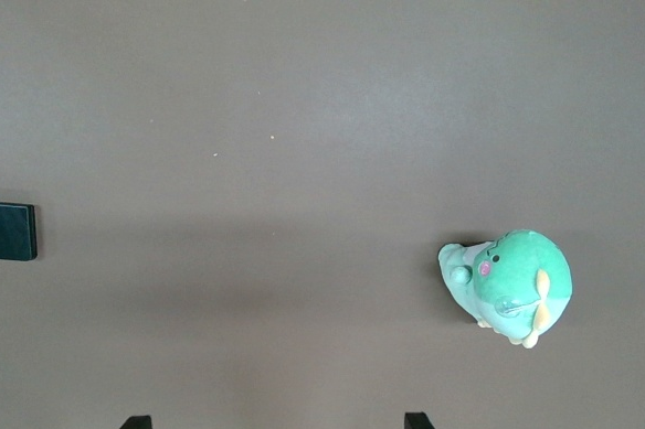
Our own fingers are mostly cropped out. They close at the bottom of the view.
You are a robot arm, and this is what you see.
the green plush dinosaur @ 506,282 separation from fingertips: 14.8 inches
